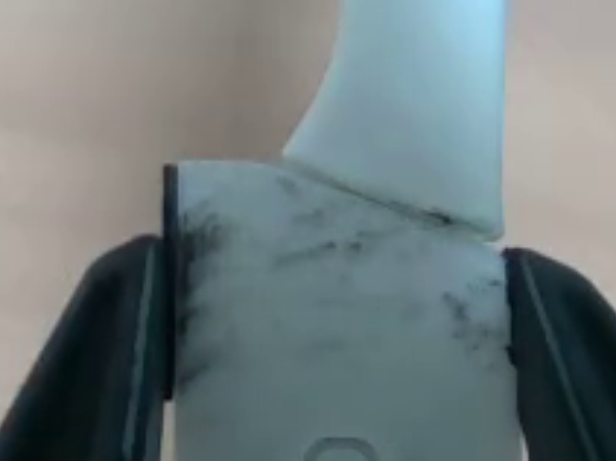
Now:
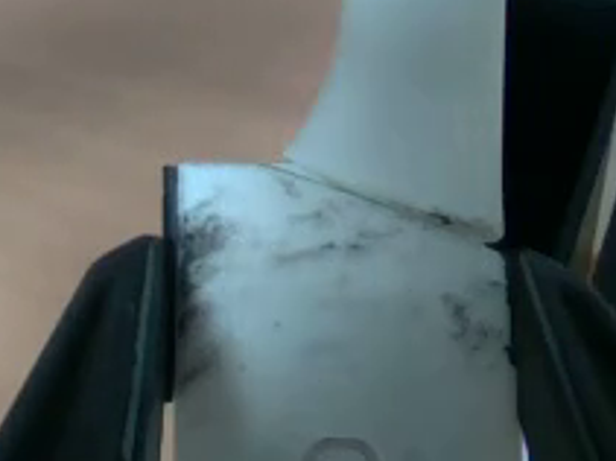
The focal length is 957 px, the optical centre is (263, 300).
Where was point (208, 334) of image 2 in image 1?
moved
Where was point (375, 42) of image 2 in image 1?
moved
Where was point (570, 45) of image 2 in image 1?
out of view
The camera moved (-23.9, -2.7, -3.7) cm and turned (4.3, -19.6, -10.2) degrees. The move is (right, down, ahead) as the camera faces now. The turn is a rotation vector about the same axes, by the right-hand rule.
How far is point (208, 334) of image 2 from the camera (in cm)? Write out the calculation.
Same point in image 1: it moved, so can't triangulate
Depth by eye ~ 11.7 cm
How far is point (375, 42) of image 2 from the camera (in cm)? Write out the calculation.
Same point in image 1: it moved, so can't triangulate
Depth by eye ~ 12.7 cm
